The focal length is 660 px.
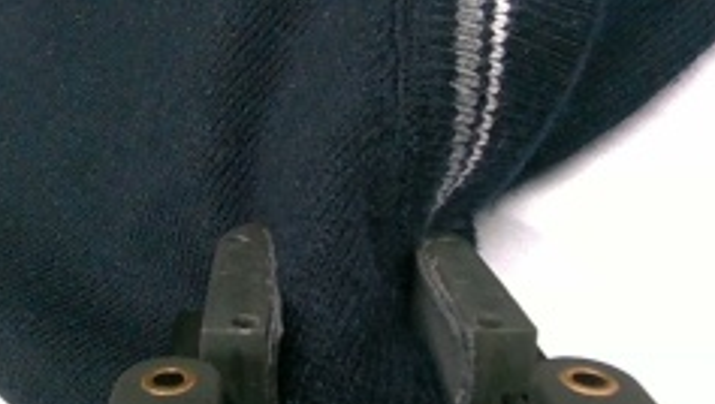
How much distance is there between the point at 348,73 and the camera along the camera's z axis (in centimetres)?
10.7

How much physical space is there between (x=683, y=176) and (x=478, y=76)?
5.6 centimetres

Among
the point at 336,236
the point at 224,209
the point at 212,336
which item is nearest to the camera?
the point at 212,336

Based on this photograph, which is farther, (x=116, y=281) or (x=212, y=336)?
(x=116, y=281)

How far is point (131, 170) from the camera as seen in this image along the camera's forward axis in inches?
5.09

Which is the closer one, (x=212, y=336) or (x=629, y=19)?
(x=212, y=336)

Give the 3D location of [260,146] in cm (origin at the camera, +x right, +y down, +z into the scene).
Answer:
(-1.8, -1.0, 11.8)

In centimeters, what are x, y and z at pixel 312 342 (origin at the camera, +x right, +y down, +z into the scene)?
(-0.6, 1.9, 8.7)

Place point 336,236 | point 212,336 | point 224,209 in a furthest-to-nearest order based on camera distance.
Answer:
point 224,209, point 336,236, point 212,336

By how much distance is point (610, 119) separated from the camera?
0.12 meters

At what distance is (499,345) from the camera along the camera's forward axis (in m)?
0.07

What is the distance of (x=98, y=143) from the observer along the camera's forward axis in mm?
137

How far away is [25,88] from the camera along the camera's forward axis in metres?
0.15

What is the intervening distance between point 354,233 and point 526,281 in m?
0.04

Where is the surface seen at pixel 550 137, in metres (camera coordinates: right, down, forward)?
(0.033, -0.011, 0.118)

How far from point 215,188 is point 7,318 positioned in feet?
0.17

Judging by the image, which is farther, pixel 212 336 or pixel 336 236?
pixel 336 236

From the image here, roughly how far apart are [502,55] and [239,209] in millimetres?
49

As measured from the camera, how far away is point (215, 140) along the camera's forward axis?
12.2 cm

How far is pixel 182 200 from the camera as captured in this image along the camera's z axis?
11.9 centimetres

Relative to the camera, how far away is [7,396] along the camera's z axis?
114mm

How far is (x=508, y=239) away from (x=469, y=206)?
0.82 inches

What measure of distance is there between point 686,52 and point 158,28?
10.6 centimetres
